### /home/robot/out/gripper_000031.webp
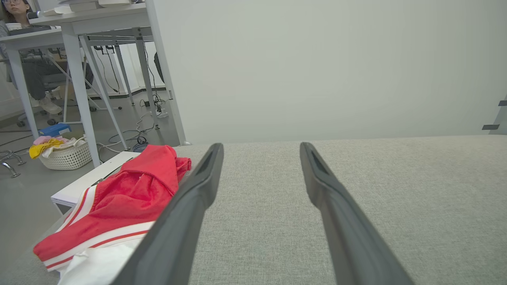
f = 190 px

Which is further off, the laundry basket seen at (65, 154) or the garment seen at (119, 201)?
the laundry basket

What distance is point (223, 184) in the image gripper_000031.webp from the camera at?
approximately 34.2 centimeters

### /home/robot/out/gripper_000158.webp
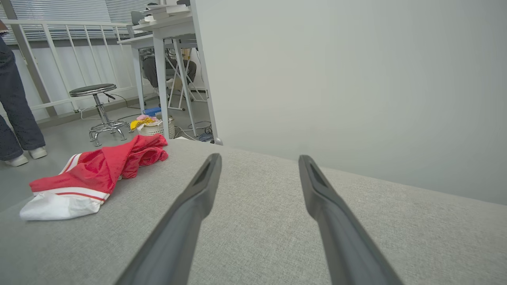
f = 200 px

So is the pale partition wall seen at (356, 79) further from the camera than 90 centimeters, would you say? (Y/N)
N

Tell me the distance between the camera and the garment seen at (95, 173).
approximately 34.0 centimeters

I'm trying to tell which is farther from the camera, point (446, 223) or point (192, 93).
point (192, 93)

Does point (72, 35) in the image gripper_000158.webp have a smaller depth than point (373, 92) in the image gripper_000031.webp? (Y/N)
N

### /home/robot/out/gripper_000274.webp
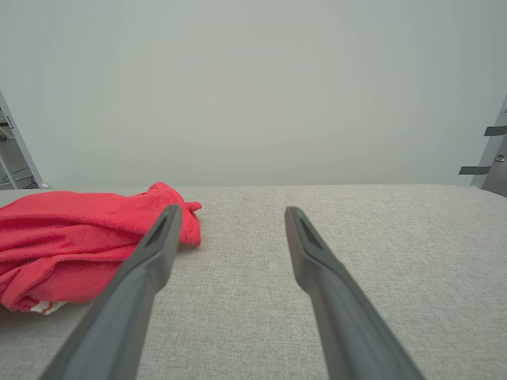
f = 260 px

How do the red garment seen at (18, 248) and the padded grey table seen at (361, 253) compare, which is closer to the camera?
the red garment

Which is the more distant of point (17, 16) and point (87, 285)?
point (17, 16)

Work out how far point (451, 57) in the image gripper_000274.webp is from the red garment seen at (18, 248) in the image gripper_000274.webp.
approximately 72.8 centimeters

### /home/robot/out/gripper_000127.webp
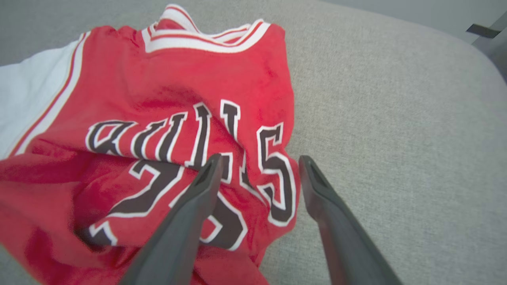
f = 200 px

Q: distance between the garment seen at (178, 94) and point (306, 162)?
approximately 9.9 centimeters

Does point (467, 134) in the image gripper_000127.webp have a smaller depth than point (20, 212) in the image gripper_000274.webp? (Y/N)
Y

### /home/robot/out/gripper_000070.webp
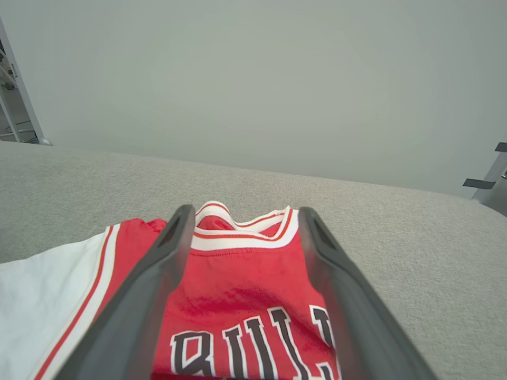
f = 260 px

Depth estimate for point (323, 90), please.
approximately 54.8 centimeters

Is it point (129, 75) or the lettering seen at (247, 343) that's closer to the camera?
the lettering seen at (247, 343)

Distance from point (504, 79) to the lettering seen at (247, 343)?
approximately 64.8 centimeters

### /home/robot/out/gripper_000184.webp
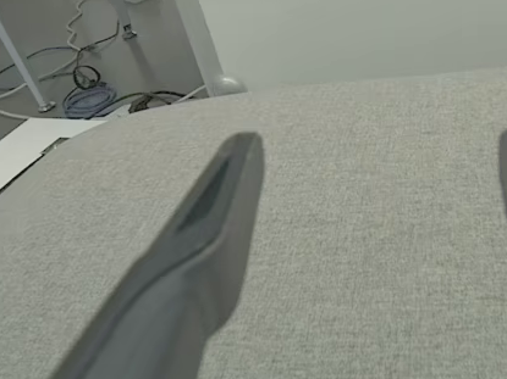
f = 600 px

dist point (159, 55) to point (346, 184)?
approximately 129.8 centimeters

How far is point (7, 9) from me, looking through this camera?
approximately 216.9 centimeters

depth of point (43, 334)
approximately 29.9 centimeters

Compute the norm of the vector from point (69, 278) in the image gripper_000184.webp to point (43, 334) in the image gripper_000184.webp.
approximately 3.4 centimeters

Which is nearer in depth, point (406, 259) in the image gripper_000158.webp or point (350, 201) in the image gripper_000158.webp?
point (406, 259) in the image gripper_000158.webp

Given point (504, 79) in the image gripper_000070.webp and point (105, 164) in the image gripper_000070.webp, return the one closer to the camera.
point (105, 164) in the image gripper_000070.webp

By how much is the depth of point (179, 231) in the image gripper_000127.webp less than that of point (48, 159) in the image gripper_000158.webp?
137.0 centimeters

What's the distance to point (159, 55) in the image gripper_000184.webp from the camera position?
approximately 152.8 centimeters

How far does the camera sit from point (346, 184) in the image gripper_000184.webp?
approximately 30.7 centimeters

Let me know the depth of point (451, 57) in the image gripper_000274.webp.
approximately 51.8 centimeters

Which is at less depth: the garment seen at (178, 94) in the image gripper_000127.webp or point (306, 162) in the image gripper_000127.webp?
point (306, 162) in the image gripper_000127.webp

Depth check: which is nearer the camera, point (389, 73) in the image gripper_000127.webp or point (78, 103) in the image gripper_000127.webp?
point (78, 103) in the image gripper_000127.webp

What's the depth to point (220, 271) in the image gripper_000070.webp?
approximately 19.0 centimeters

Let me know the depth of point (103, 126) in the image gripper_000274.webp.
approximately 62.8 centimeters

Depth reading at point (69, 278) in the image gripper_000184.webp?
approximately 32.5 centimeters

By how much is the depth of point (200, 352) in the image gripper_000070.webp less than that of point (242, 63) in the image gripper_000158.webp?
50.3 centimeters

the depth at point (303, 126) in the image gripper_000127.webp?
approximately 17.2 centimeters

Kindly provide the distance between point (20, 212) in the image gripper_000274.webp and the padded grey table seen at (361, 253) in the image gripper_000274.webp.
approximately 34.1 centimeters

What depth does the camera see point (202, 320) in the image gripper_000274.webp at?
approximately 21.3 centimeters

